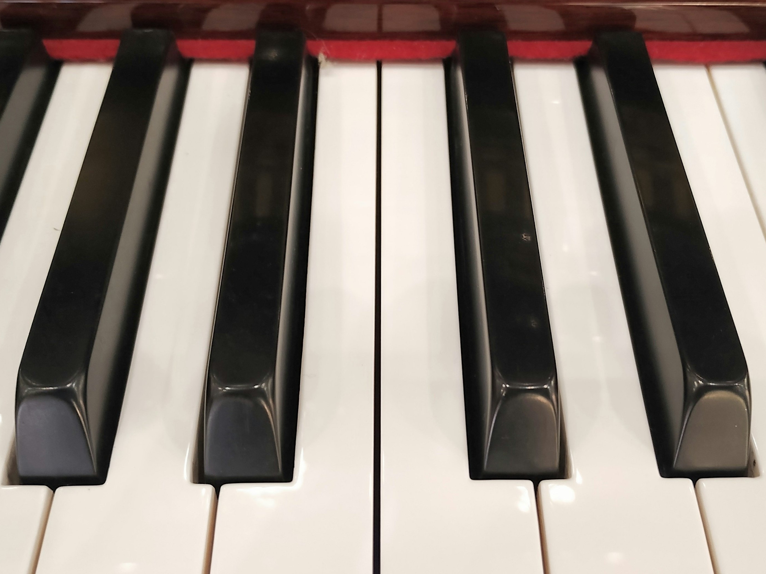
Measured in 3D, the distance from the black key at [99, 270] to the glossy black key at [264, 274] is 2.9 cm.
